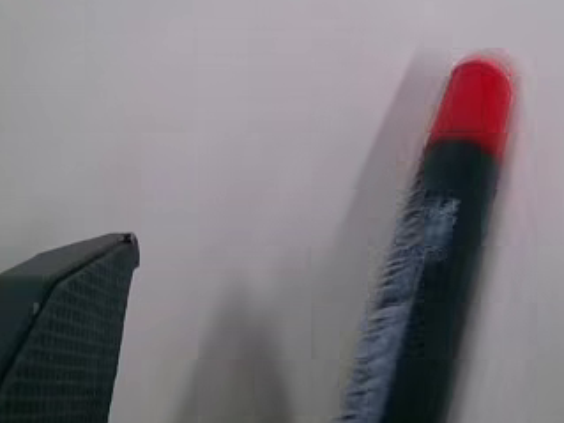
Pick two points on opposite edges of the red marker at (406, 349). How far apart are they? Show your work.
Actual size ≈ 1.6 cm
Edge pixels: (361, 340), (459, 361)
Size in pixels = √((459 - 361)² + (361 - 340)²) = 100 px
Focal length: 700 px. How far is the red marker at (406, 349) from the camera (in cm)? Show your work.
Distance from the camera = focal length · actual size / size in pixels = 700 · 1.6 / 100 = 11.2 cm
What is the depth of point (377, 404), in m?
0.105
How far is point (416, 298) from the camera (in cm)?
11.6
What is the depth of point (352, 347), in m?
0.123
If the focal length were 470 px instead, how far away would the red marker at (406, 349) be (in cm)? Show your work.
Distance from the camera = focal length · actual size / size in pixels = 470 · 1.6 / 100 = 7.5 cm
